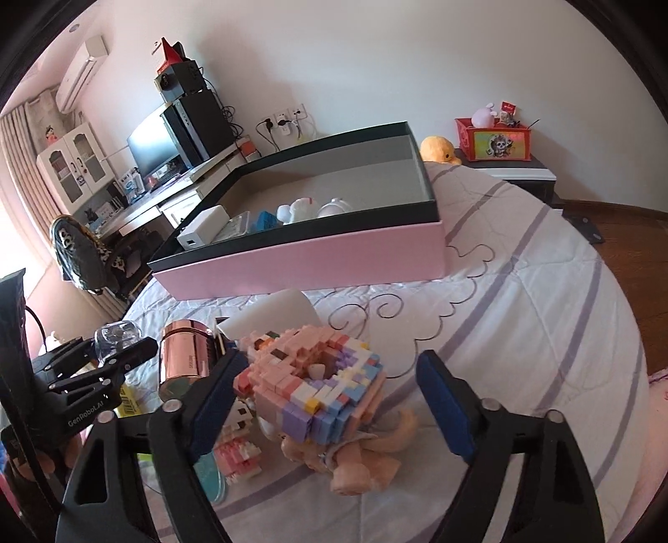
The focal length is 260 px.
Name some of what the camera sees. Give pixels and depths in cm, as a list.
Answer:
- pastel block-built toy (317, 389): 8.1 cm
- small doll (367, 455): 8.7 cm

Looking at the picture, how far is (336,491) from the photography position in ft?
0.243

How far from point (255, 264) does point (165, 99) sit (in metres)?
1.321

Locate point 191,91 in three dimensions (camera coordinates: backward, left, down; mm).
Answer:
(-858, 675, -958)

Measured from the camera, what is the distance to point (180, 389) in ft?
0.443

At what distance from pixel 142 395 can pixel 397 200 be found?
0.310 m

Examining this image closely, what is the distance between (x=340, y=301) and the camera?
181 millimetres

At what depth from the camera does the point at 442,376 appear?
0.083 meters

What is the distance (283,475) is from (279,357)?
0.074m

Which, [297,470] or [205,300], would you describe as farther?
[205,300]

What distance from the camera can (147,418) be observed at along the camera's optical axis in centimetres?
6.1

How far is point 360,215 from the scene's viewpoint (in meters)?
0.146

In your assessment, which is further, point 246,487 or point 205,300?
point 205,300

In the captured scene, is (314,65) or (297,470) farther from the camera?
(314,65)

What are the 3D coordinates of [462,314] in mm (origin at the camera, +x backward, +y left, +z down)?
(-139, -80, 17)

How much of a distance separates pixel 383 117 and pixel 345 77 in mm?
276

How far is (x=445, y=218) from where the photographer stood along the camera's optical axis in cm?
20.4

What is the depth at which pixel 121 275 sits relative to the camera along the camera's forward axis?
131.0 cm
